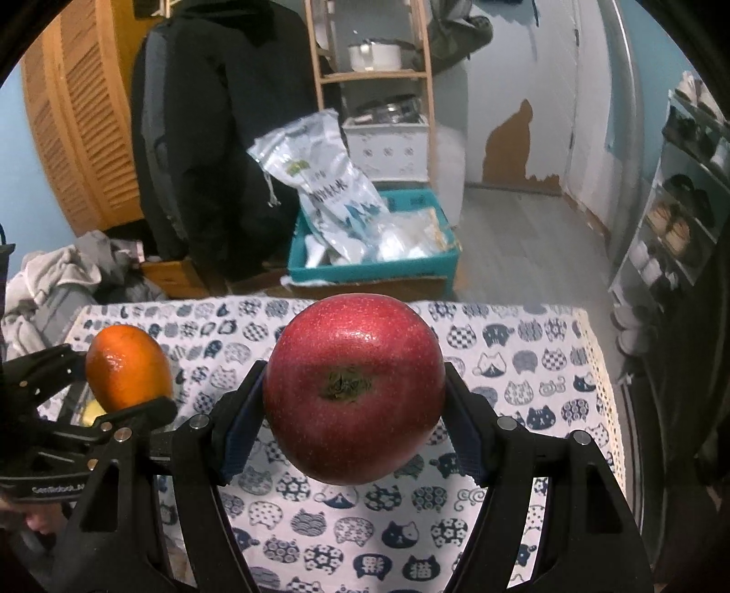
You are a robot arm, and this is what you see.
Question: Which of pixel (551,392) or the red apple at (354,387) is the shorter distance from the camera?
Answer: The red apple at (354,387)

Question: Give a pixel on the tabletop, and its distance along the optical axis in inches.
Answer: (524,356), 13.4 in

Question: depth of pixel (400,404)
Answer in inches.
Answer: About 2.9 in

